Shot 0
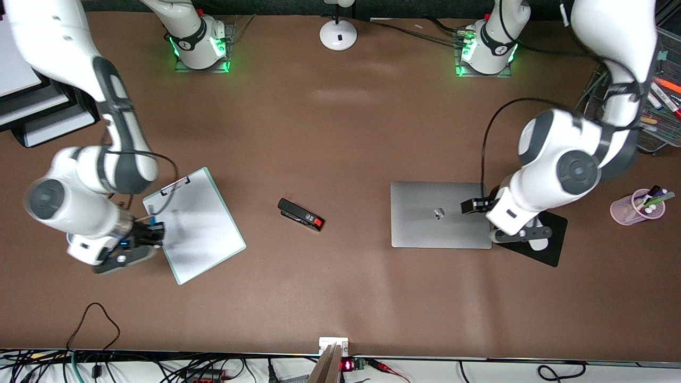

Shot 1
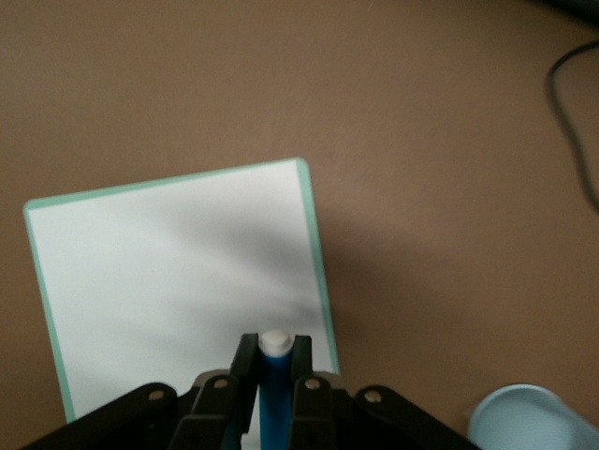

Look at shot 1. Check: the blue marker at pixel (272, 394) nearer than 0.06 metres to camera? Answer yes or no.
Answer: no
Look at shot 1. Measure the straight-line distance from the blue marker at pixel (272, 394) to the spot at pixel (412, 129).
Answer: 0.219 metres
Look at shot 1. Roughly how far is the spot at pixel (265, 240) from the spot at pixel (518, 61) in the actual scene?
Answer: 0.240 metres
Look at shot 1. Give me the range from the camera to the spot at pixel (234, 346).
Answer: 0.287 metres
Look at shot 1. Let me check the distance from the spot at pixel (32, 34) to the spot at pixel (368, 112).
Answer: 0.264 metres
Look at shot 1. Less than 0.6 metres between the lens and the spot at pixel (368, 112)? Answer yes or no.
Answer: yes
